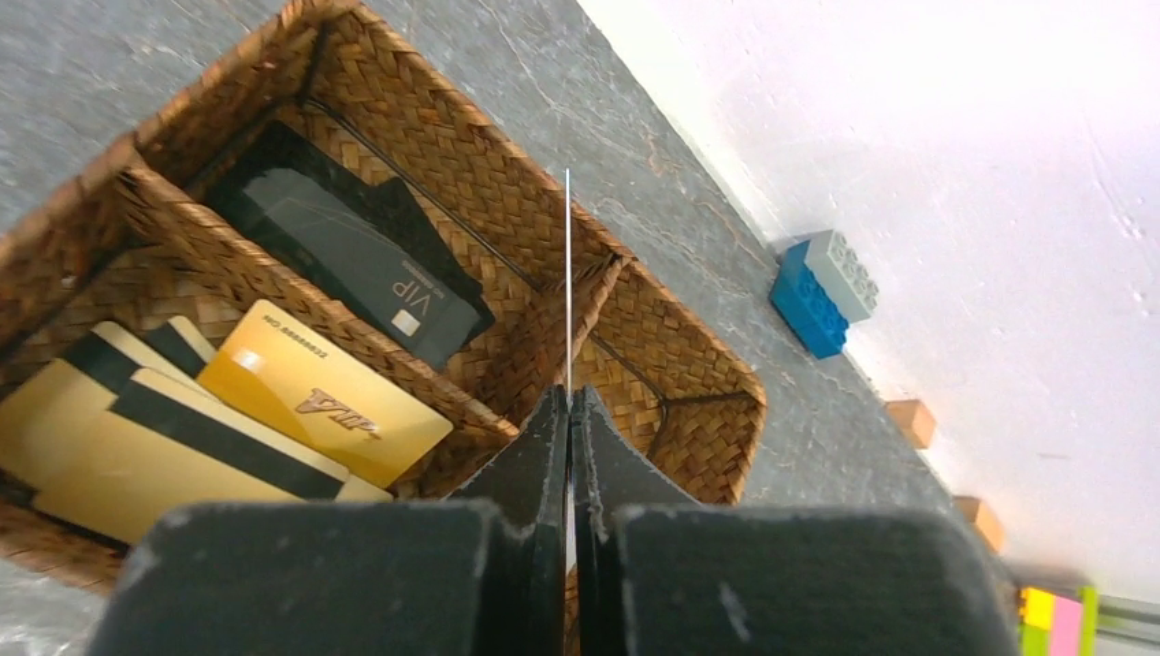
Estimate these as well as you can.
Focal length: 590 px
[request] Straight-line distance, the card seen at x=279, y=372 to the basket seen at x=122, y=253? Report lengths in millimeters.
[reply] 73 millimeters
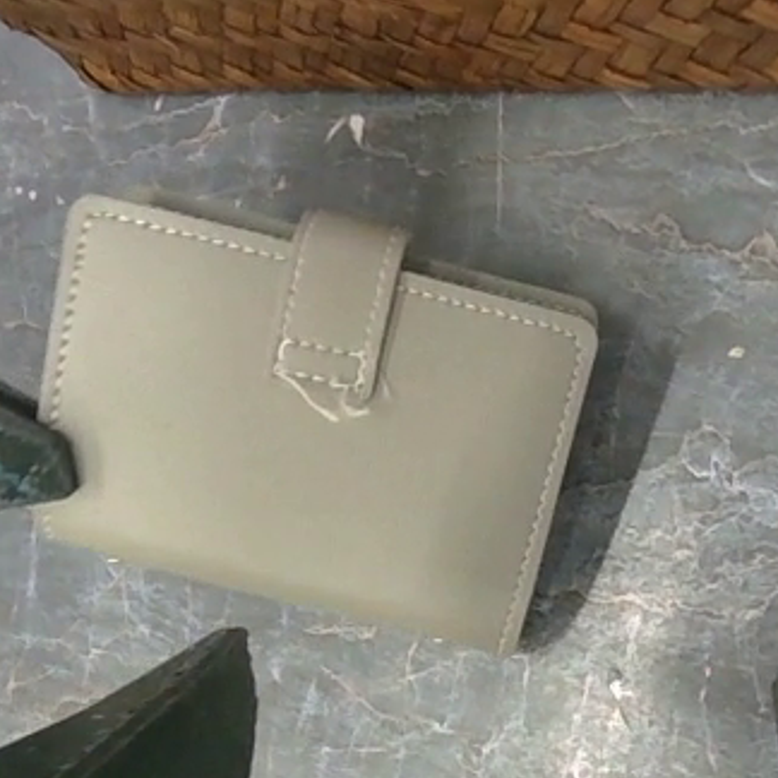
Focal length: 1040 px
[request] Straight-line distance, the card holder seen at x=315, y=397 to the woven basket seen at x=174, y=22? Report lengths in millimeters.
[reply] 117 millimeters
